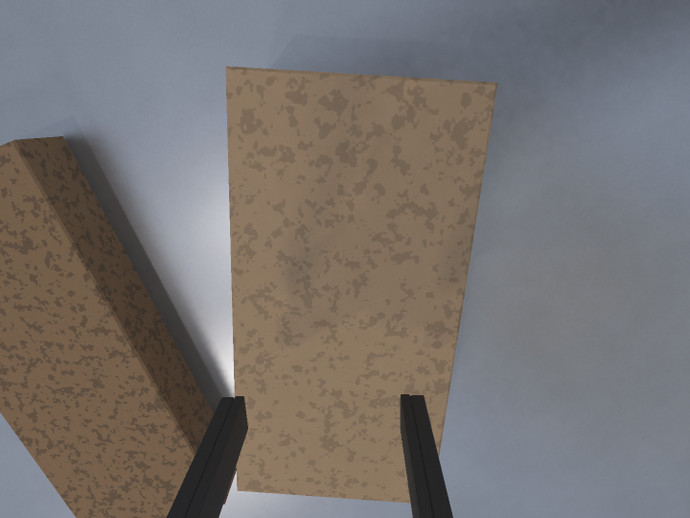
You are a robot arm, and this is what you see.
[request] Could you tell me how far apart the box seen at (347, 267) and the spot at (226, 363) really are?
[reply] It's about 9.8 cm.
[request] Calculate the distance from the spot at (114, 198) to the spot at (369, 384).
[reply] Estimated: 12.7 cm.
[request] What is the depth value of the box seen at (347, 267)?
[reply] Its depth is about 13.4 cm.
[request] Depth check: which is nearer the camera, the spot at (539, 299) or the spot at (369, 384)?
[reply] The spot at (369, 384) is the nearer one.
